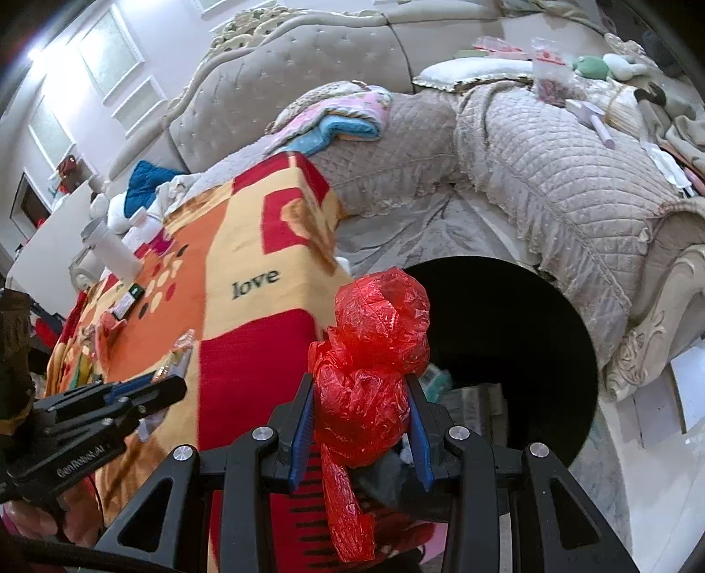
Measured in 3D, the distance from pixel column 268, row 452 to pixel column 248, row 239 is 28.8cm.
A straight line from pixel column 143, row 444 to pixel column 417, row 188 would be 116.4cm long.
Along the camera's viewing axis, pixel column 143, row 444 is 18.3cm out.
